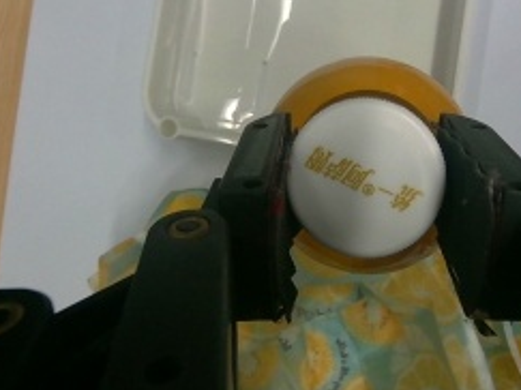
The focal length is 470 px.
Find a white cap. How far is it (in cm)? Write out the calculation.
Position in the image: (367, 163)
Endpoints: (350, 253), (381, 100)
Size in the image = √((381 − 350)² + (253 − 100)²) = 156 px
Actual size ≈ 3.1 cm
Distance = focal length × actual size / size in the image = 470 × 3.1 / 156 = 9.3 cm
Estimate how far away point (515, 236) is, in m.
0.075
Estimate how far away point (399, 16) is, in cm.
32.4
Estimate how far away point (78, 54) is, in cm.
36.3
